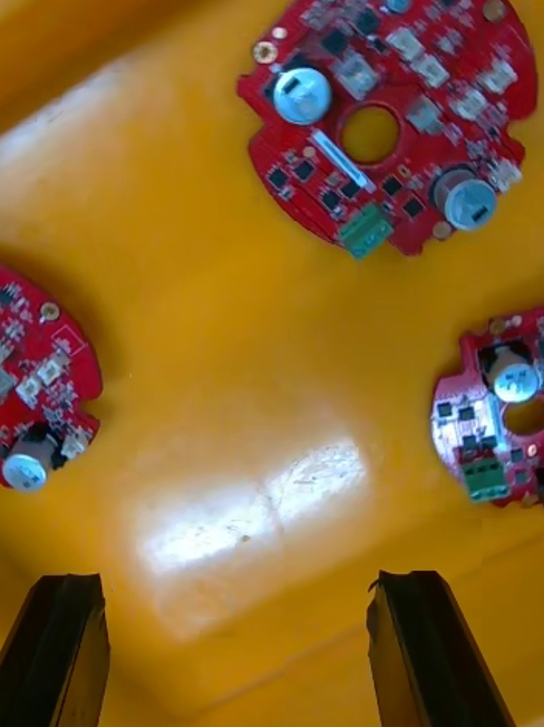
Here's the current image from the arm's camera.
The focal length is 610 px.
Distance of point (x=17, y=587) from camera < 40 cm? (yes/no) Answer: Yes.
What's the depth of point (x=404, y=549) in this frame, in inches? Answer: Point (x=404, y=549) sits about 11.0 in away.
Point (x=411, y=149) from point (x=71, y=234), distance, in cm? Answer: About 11.6 cm.
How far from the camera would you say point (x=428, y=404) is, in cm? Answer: Maybe 24.7 cm.
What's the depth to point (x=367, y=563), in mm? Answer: Close to 279 mm.
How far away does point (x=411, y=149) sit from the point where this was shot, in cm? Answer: I'd say 19.4 cm.
